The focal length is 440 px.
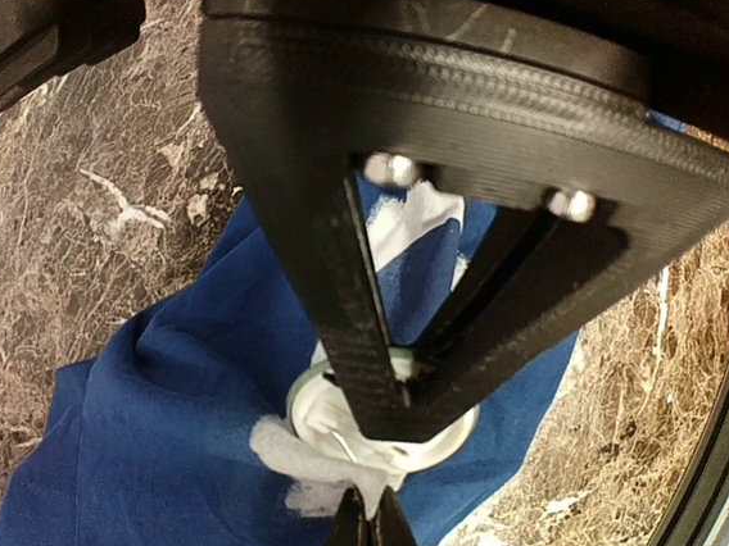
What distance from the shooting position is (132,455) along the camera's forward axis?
0.120 meters

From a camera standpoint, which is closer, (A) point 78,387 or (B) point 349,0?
(B) point 349,0

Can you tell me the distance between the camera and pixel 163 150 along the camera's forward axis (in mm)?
217

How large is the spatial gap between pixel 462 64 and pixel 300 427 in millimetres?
81

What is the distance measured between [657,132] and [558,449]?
217 mm

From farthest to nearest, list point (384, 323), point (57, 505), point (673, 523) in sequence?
point (673, 523) → point (57, 505) → point (384, 323)

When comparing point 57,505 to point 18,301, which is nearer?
point 57,505

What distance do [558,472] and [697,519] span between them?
0.133 m

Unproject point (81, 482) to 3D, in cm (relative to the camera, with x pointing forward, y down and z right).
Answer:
(12.2, 7.5, -10.0)

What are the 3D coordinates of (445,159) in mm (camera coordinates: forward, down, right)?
(41, -11, 8)

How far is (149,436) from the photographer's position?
4.74 inches

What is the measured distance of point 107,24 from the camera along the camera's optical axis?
5.2cm

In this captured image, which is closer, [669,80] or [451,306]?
[669,80]

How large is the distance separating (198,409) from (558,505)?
200mm

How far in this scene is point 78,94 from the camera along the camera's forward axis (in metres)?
0.219

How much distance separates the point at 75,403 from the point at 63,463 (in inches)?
1.18

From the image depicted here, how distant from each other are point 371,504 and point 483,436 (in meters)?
0.120

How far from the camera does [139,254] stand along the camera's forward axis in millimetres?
211

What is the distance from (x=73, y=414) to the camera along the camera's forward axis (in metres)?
0.146

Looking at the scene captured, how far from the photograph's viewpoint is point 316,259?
0.054 meters

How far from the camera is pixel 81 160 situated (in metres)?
0.215

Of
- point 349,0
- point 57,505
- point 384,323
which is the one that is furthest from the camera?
point 57,505

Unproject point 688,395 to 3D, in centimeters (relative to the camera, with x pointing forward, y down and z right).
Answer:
(21.2, 7.5, 19.9)
